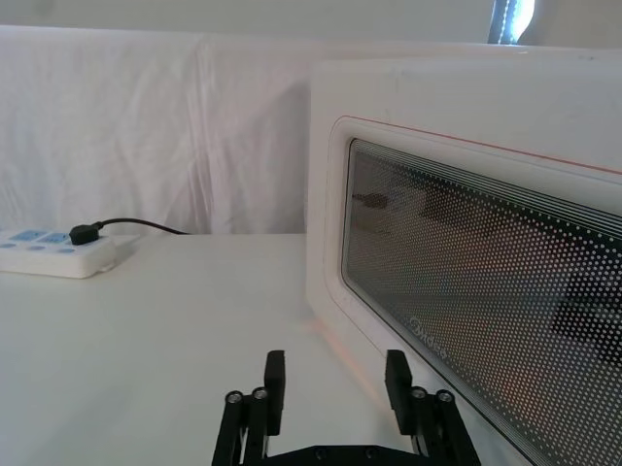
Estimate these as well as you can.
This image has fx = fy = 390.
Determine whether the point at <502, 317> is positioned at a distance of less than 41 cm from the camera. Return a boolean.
True

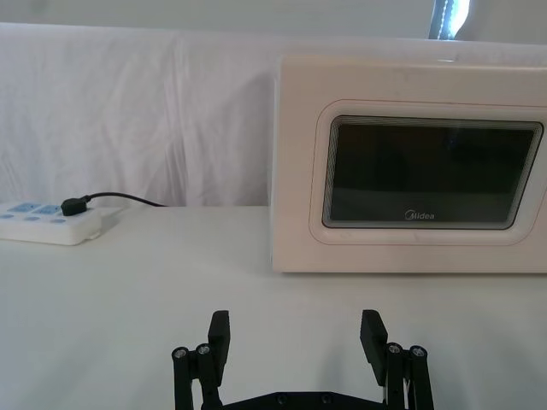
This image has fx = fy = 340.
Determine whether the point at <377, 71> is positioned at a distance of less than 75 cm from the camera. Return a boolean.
True

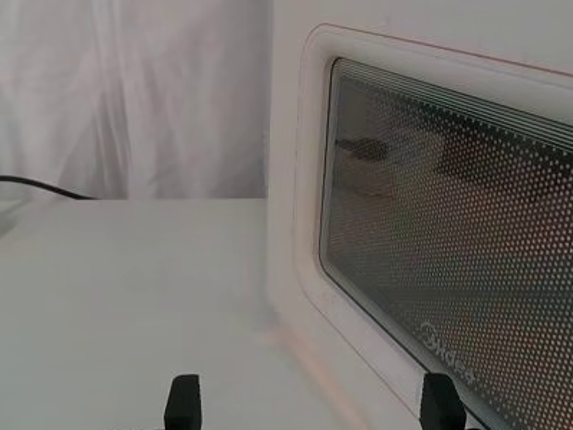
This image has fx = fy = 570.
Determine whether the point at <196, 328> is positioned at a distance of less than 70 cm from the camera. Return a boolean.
True

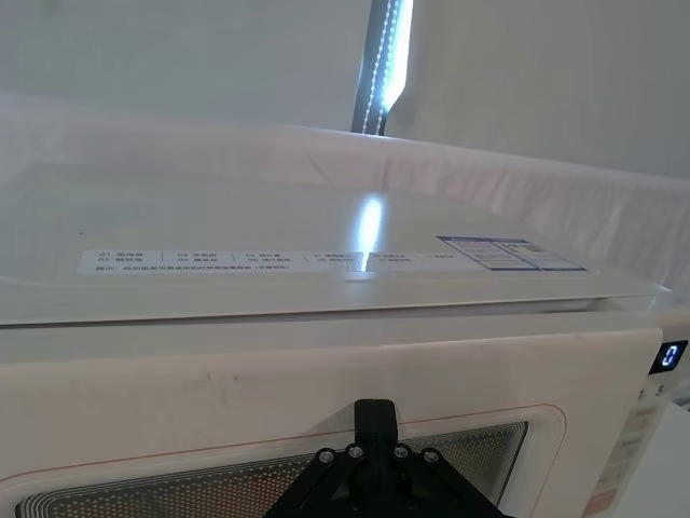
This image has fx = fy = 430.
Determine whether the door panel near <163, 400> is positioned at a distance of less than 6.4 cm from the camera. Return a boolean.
False

